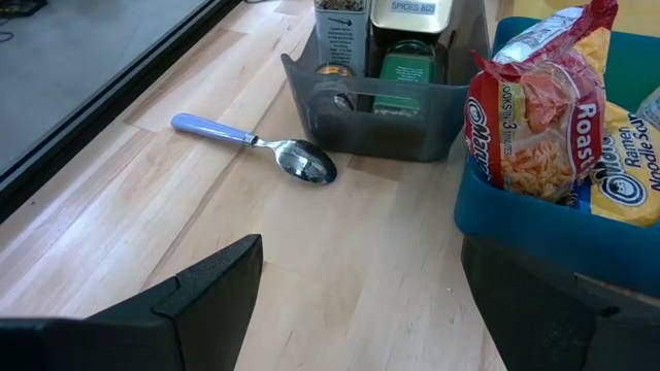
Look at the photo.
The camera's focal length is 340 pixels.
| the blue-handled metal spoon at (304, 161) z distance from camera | 10.3 in |
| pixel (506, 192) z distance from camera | 7.0 in |
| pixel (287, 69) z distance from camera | 9.0 in |
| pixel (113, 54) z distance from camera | 74.7 in |
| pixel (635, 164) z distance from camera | 7.7 in |
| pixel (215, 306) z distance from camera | 2.9 in |
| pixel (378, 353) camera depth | 7.6 in |
